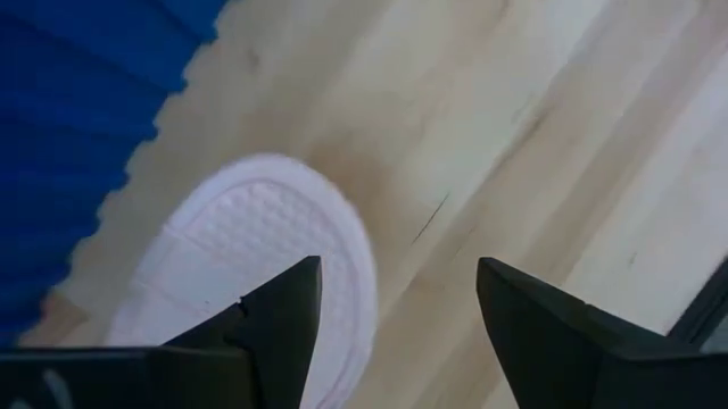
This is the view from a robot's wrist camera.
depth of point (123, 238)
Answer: About 21 cm
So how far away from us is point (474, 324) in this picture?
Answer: About 21 cm
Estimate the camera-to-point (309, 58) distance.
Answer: About 20 cm
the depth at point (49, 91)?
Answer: About 13 cm
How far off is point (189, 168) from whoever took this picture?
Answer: About 21 cm
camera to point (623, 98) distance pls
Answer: About 21 cm
